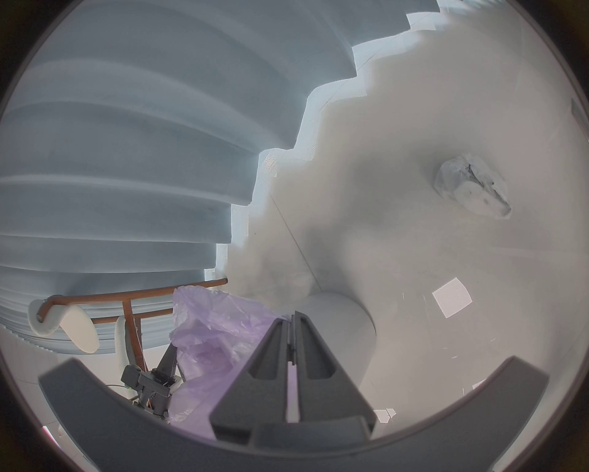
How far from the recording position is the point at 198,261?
583mm

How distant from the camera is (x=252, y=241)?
1.582 ft

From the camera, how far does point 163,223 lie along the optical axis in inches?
14.21

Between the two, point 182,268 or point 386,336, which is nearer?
point 386,336

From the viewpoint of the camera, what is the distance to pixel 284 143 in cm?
32.6

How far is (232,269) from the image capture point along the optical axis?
22.50 inches

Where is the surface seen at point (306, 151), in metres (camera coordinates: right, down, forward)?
(0.030, -0.199, 0.347)

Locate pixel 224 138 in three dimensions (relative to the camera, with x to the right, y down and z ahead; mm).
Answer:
(-167, -235, 330)

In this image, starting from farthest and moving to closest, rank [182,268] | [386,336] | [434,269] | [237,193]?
[182,268] → [237,193] → [386,336] → [434,269]

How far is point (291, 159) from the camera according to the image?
37.8 cm

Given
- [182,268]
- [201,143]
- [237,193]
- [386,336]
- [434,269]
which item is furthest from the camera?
[182,268]

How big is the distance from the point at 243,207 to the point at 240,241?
4.64 inches

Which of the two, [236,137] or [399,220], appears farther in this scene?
[236,137]

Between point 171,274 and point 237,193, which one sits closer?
point 237,193

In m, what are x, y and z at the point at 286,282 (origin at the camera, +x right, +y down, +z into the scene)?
(-0.017, 0.115, 0.388)

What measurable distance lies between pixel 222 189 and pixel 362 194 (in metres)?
0.317

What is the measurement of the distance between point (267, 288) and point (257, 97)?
449 mm

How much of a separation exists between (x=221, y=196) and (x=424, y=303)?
473 millimetres

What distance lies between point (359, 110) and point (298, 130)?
0.139m

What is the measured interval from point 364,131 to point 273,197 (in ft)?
0.885

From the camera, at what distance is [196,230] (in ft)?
1.429

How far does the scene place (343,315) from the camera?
22.7 cm

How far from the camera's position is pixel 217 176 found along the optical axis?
0.344m
